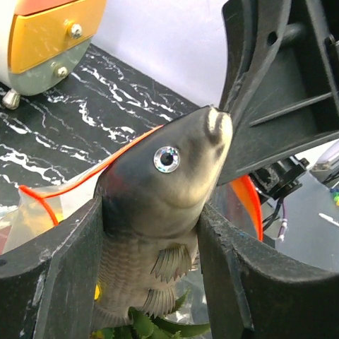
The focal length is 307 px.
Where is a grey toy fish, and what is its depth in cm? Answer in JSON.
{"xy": [160, 184], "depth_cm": 11.9}
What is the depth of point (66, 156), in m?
0.478
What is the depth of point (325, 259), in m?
0.606
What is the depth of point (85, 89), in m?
0.596
